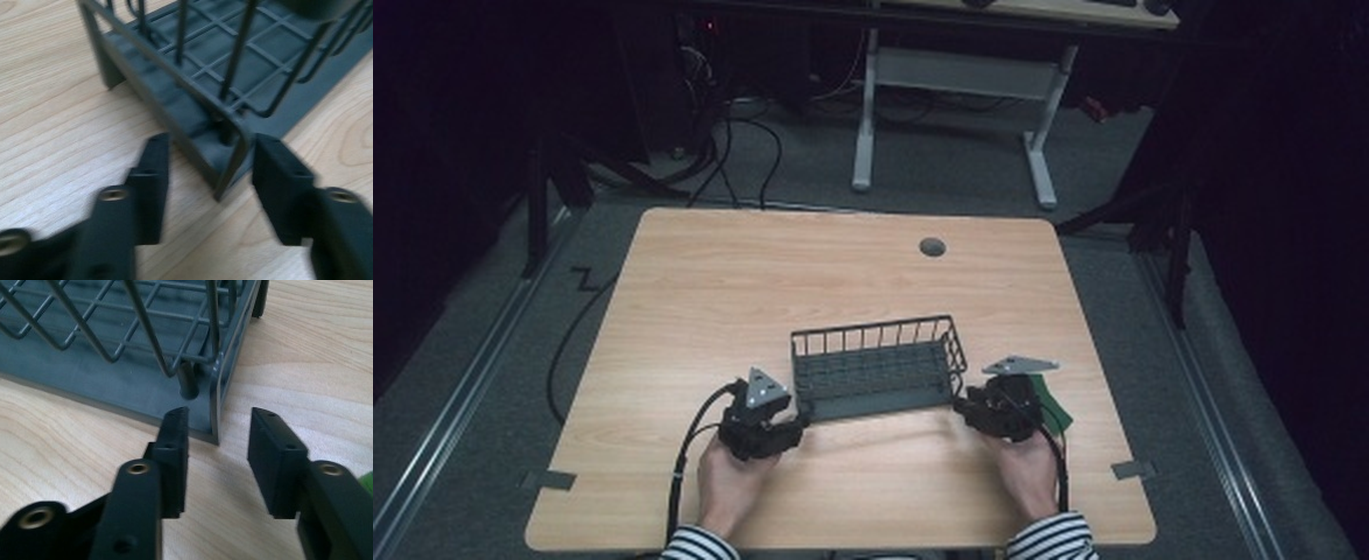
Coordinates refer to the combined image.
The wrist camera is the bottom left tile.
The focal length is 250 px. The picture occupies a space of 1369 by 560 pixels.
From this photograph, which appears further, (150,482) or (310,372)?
(310,372)

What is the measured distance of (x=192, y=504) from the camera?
124 millimetres

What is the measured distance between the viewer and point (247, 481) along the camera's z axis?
0.12 metres

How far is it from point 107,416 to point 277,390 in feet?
0.33

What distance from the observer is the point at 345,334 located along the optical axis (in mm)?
149

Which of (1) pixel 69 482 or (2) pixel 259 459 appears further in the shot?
(1) pixel 69 482

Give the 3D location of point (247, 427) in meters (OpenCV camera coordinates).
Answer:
(0.033, 0.004, 0.135)

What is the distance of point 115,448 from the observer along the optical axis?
14.3 cm

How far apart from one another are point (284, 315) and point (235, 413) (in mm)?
77

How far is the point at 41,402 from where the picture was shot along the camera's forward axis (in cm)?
16.5

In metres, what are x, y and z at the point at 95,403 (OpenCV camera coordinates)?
(-0.051, -0.010, 0.145)

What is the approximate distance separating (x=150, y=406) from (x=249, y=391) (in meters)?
0.06

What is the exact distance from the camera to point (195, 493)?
12.6 cm

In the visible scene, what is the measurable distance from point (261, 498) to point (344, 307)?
134mm

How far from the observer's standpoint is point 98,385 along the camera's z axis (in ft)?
0.44

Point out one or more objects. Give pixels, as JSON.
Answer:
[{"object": "rack", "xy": [97, 355]}]

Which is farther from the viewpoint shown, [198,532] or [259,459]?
[198,532]

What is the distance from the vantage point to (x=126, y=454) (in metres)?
0.14
